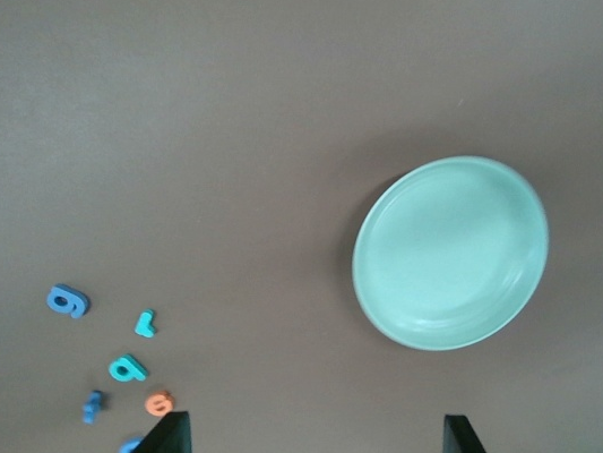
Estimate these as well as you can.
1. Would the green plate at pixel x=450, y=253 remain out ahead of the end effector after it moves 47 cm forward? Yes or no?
No
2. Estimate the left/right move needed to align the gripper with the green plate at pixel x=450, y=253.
0.117 m right or so.
